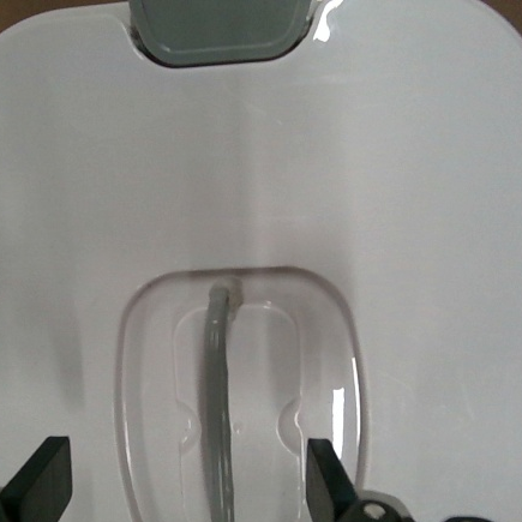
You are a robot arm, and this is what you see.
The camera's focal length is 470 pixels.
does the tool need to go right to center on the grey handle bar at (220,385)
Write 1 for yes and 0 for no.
1
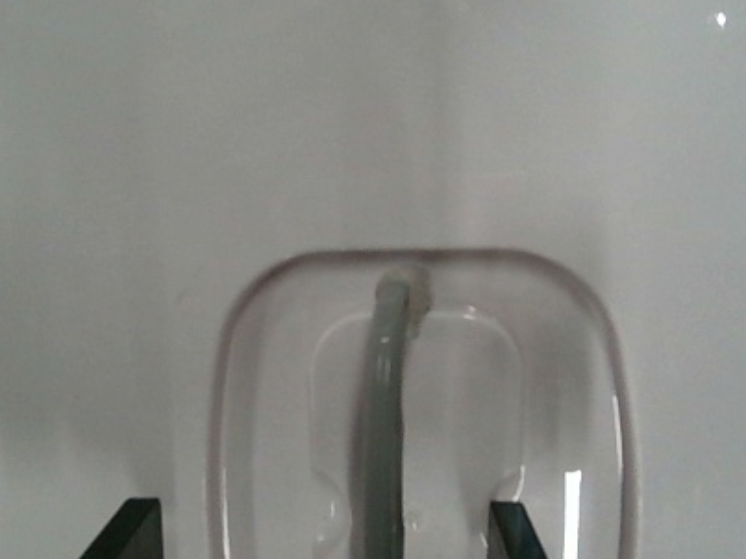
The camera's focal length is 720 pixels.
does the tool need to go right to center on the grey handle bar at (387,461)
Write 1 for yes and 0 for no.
1
